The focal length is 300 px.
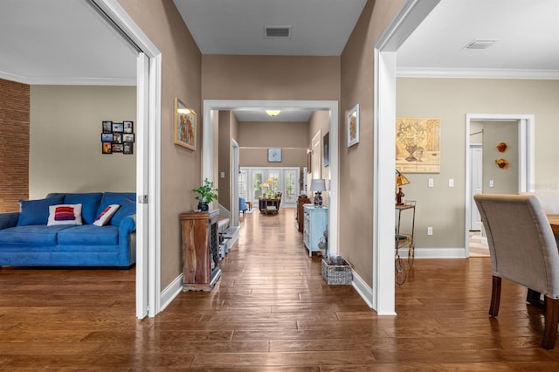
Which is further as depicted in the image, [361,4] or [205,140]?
[205,140]

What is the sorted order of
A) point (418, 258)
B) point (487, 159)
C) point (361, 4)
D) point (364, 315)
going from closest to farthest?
point (364, 315) < point (361, 4) < point (418, 258) < point (487, 159)

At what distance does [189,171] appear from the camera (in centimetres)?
342

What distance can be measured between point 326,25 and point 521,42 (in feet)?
8.05

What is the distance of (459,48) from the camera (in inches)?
149

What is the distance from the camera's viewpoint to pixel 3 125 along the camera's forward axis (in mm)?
4754

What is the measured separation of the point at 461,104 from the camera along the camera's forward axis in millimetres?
4469

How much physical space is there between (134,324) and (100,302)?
69cm

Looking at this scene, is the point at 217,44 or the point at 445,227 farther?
the point at 445,227

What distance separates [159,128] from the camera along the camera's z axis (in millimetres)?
2533

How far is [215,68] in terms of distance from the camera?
3988mm

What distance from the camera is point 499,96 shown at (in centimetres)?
448

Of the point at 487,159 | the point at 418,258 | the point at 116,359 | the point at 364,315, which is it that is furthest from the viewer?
the point at 487,159

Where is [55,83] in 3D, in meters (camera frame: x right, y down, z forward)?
(-3.78, -1.73, 4.98)

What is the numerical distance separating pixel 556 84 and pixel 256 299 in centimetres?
542

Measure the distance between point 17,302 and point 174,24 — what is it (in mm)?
3032

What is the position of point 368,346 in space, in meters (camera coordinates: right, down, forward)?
(0.59, 1.07, 1.97)

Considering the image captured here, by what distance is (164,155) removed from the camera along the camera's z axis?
8.76 feet

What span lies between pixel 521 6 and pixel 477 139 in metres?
4.85

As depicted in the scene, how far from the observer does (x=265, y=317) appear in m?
2.41

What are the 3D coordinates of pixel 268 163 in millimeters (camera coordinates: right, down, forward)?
(-480, -979, 12984)

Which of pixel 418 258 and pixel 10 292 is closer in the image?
pixel 10 292

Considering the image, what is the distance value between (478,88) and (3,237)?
6.90 metres
